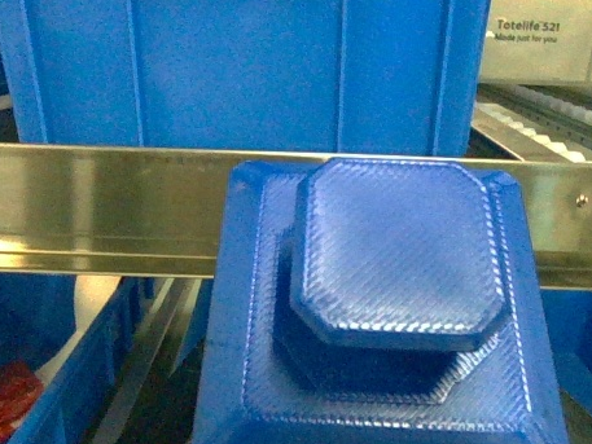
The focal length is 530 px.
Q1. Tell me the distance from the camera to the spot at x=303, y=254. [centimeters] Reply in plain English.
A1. From the viewpoint of this photo, the spot at x=303, y=254 is 6.1 cm away.

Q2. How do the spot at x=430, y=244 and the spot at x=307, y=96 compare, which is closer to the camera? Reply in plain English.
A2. The spot at x=430, y=244 and the spot at x=307, y=96 differ in depth, and the closer of them is the spot at x=430, y=244.

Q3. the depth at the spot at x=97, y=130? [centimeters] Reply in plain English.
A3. As far as I can tell, the spot at x=97, y=130 is 37.2 cm from the camera.

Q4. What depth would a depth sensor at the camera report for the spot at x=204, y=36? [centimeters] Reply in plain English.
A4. In camera coordinates, the spot at x=204, y=36 has a depth of 34.1 cm.

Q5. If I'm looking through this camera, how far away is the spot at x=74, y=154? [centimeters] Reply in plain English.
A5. The spot at x=74, y=154 sits 33.5 cm from the camera.

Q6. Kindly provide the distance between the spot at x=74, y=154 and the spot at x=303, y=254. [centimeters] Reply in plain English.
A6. In the real scene, the spot at x=74, y=154 and the spot at x=303, y=254 are separated by 31.1 cm, point to point.

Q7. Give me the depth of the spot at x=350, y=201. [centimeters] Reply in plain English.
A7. The estimated depth of the spot at x=350, y=201 from the camera is 6.6 cm.

